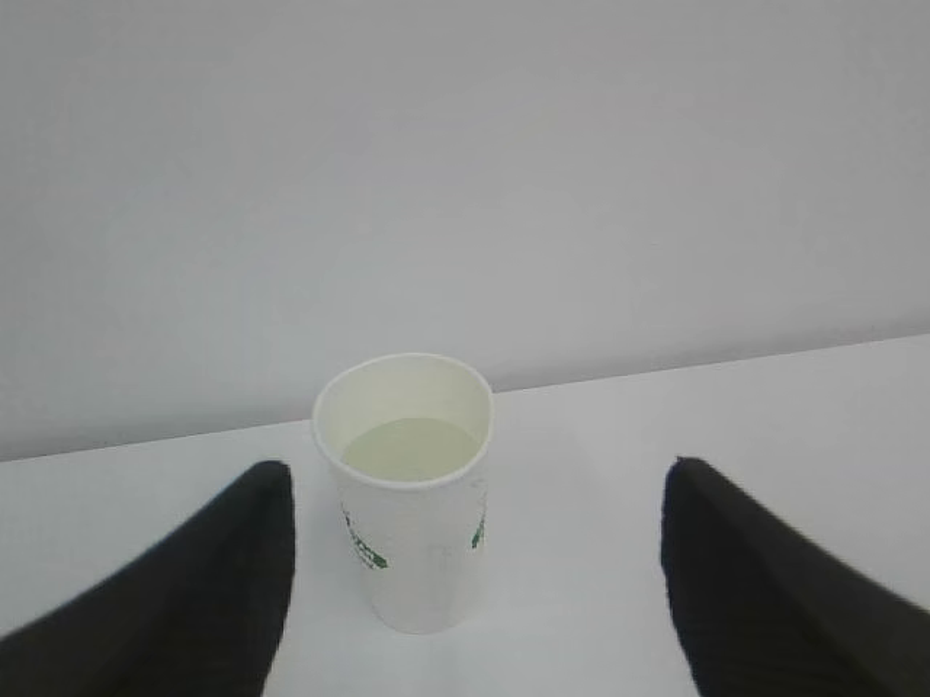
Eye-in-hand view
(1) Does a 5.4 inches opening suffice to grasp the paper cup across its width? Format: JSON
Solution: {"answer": true}
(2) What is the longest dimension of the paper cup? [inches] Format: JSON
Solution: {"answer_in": 5.2}
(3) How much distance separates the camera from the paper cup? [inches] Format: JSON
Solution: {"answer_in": 11.0}
